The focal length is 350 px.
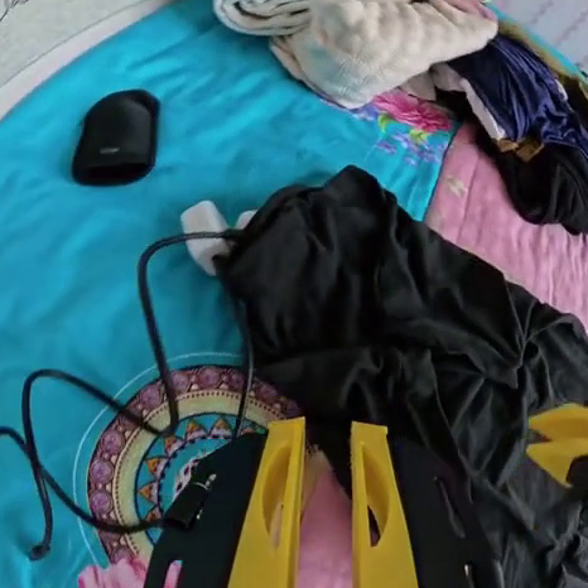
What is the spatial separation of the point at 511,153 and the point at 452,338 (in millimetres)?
422

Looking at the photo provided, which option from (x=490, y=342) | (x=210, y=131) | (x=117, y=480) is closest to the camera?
(x=117, y=480)

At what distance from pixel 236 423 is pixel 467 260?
331mm

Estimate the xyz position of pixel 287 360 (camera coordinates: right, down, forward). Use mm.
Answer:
(-6, 57, 310)

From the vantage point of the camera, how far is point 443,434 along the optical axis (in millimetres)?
295

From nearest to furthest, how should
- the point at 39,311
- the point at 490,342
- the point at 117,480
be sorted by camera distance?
the point at 117,480
the point at 39,311
the point at 490,342

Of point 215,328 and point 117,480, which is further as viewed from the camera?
point 215,328

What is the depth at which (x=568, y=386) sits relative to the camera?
0.379 m

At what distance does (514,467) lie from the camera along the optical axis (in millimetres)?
304

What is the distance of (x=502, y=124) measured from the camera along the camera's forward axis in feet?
1.717

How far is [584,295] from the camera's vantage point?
0.479 meters

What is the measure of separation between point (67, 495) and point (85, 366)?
11.3 cm

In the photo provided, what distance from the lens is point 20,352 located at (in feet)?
0.911

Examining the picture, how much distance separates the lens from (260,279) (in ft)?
1.043

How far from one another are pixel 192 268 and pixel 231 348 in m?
0.093

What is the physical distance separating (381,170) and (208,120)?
0.234 metres

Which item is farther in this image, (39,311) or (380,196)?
(380,196)

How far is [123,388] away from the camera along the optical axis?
286 mm

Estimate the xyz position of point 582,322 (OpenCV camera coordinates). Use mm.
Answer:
(450, 8, 451)

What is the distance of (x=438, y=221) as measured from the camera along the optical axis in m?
0.458

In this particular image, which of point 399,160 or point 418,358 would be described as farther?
point 399,160

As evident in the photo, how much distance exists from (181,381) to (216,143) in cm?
30.3

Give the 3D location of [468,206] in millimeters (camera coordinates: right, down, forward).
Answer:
(246, -142, 488)
